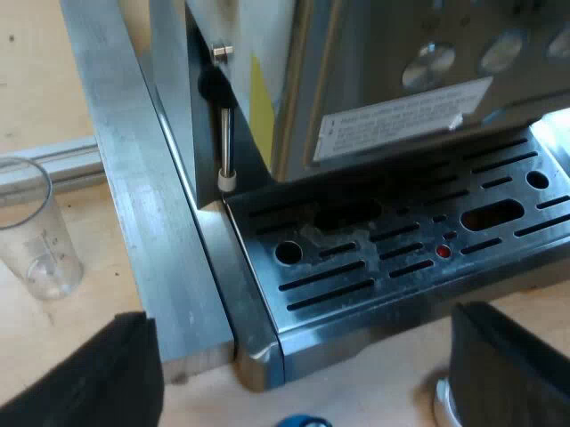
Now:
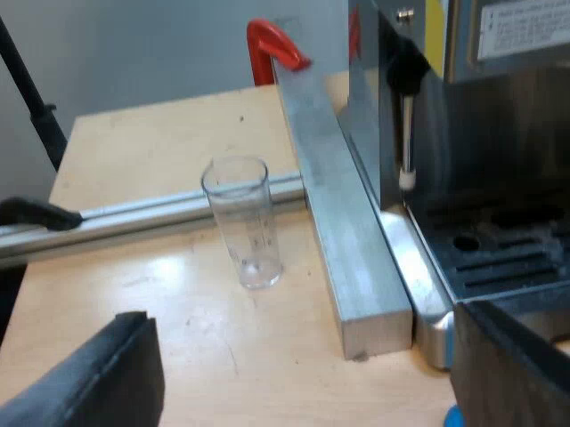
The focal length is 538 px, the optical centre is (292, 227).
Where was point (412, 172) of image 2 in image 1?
[232, 175]
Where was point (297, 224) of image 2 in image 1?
[97, 205]
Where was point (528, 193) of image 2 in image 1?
[349, 186]
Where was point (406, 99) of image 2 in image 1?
[224, 111]
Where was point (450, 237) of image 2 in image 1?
[272, 246]
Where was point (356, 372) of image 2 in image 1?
[175, 397]
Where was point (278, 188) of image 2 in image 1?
[68, 163]
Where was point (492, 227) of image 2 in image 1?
[314, 230]
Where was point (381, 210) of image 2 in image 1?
[198, 208]
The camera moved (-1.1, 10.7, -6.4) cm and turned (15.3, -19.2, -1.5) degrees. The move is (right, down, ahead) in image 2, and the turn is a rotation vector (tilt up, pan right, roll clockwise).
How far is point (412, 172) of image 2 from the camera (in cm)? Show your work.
In image 1: (232, 175)
Lens distortion: small
Corrected for the turn = (232, 175) rotated by (-15.3, 19.2, 1.5) degrees = (415, 322)
Shift in y = 322 − 172 = 150 px
Pixels from centre = 322 − 227 = 95 px
Depth = (focal length × move down − pixels from centre × move ahead) ÷ shift = (538 × 10.7 − 95 × (-6.4)) ÷ 150 = (5756.6 − (-608)) ÷ 150 = 6364.6 ÷ 150 = 42.4 cm
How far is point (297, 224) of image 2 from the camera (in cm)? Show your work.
In image 1: (97, 205)
Lens distortion: small
Corrected for the turn = (97, 205) rotated by (-15.3, 19.2, 1.5) degrees = (283, 346)
Shift in y = 346 − 224 = 122 px
Pixels from centre = 346 − 227 = 119 px
Depth = (focal length × move down − pixels from centre × move ahead) ÷ shift = (538 × 10.7 − 119 × (-6.4)) ÷ 122 = (5756.6 − (-761.6)) ÷ 122 = 6518.2 ÷ 122 = 53.4 cm
